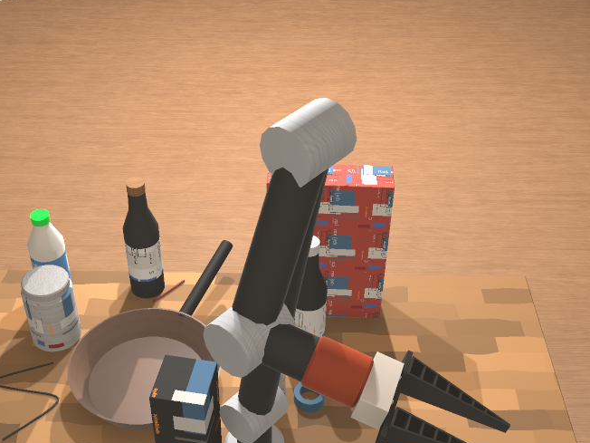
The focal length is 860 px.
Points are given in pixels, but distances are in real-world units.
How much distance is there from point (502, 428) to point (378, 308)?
58.3cm

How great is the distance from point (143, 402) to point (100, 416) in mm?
88

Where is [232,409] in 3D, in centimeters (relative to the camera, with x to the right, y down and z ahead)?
(-8.5, 25.4, 115.7)

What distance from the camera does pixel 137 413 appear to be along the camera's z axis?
1308mm

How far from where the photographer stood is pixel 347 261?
140.3cm

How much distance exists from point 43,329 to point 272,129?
0.715m

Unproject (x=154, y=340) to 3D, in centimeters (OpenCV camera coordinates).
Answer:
(-23.4, 19.8, 142.6)

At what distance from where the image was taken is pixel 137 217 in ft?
4.625

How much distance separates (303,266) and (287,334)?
4.18 inches

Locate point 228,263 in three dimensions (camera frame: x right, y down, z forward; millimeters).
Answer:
(-199, 124, 2563)

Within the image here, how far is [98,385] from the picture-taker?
1349 millimetres

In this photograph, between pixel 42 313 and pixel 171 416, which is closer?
pixel 171 416

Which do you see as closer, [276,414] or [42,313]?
[276,414]

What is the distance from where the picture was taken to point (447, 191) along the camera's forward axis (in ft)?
9.379

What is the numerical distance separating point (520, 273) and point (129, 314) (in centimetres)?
147.3

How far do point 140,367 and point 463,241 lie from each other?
4.936 ft

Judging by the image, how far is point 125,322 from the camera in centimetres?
141.9

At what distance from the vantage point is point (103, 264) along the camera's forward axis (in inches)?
100.22

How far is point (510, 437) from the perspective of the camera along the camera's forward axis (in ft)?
4.248

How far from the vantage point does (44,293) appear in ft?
4.361
